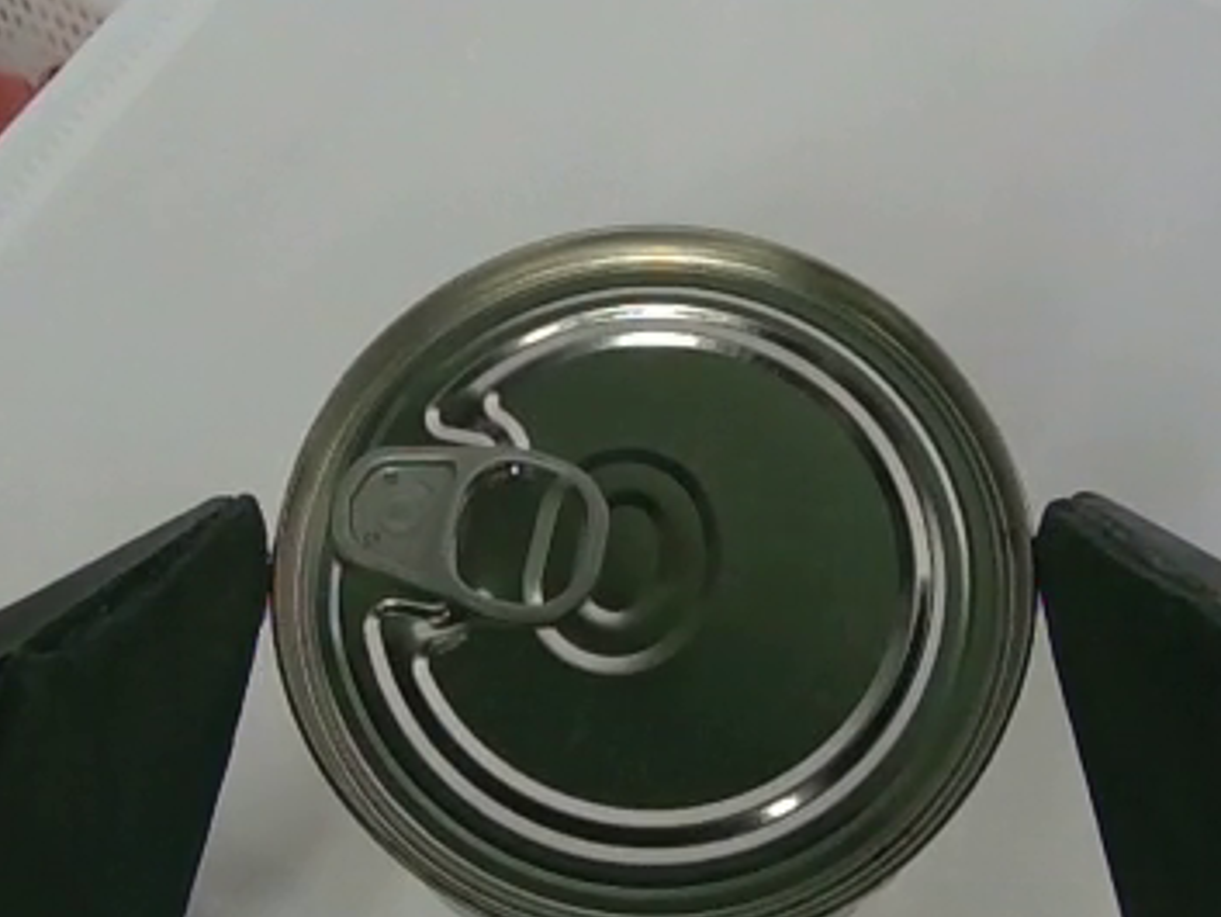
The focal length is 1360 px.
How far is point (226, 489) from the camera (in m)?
0.269
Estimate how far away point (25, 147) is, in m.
0.300
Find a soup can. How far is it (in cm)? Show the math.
Pixel: (652, 603)
Edges: (393, 857), (911, 323)
Span in the image = √((911 − 393)² + (857 − 323)²) = 744 px
Actual span ≈ 7.7 cm
Depth = focal length × actual span ÷ span in the image = 1360 × 7.7 ÷ 744 = 14.1 cm
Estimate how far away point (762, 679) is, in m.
0.139
